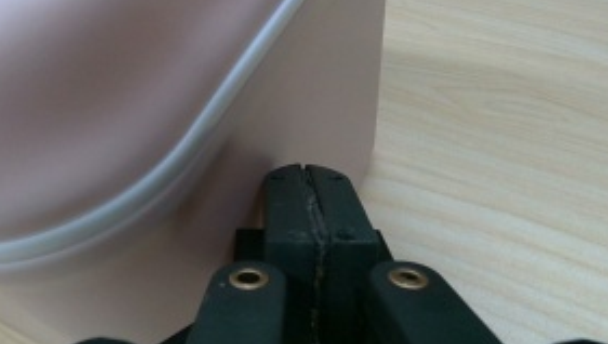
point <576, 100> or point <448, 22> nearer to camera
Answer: Point <576, 100>.
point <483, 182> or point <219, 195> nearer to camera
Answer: Point <219, 195>.
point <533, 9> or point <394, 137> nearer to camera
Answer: Point <394, 137>.
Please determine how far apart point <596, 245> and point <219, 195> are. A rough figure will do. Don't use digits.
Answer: Sixteen centimetres.
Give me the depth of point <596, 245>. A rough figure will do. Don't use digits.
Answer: Nineteen centimetres.
